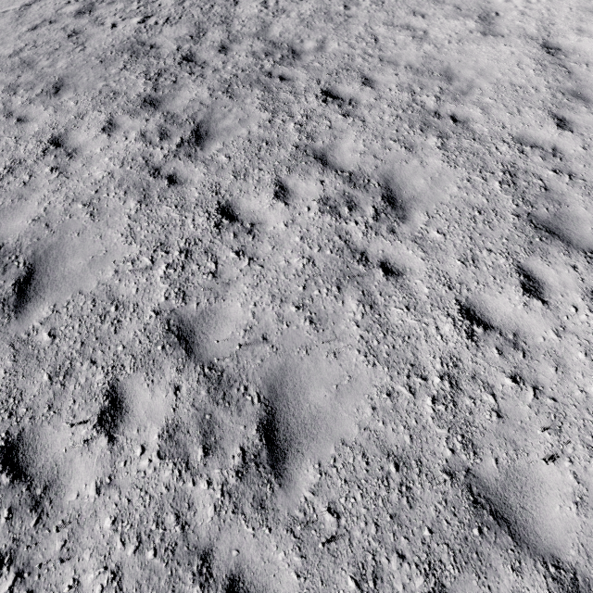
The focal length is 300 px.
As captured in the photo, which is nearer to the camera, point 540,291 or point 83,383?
point 83,383

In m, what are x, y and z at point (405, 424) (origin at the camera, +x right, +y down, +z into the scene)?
(1.29, 1.52, 3.51)

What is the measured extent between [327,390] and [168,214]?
151 inches

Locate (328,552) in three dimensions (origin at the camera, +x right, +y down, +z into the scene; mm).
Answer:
(317, 2543, 2943)

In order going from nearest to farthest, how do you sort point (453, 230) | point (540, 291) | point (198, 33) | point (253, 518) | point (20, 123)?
point (253, 518), point (540, 291), point (453, 230), point (20, 123), point (198, 33)

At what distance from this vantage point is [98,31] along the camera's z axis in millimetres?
8836

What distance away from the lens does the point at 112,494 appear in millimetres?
3119

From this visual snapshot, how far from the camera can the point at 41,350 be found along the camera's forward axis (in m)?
3.84

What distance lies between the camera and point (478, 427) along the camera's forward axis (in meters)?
3.49

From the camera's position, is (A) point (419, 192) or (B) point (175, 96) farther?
(B) point (175, 96)

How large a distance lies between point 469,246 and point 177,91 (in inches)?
283

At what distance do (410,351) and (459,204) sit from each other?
2846 millimetres

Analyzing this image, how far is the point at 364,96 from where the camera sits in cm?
668

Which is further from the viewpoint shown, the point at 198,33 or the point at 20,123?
the point at 198,33

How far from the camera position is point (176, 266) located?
4.50 metres

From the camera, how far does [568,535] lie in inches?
119

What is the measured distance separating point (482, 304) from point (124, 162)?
660cm

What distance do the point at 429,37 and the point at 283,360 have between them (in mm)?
9571

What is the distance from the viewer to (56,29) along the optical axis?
892 centimetres

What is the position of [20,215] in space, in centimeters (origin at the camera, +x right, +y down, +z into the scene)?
(-459, -135, 494)

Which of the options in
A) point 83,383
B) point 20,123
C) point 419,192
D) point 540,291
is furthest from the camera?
point 20,123

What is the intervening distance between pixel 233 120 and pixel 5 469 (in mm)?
6667

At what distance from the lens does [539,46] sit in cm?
746
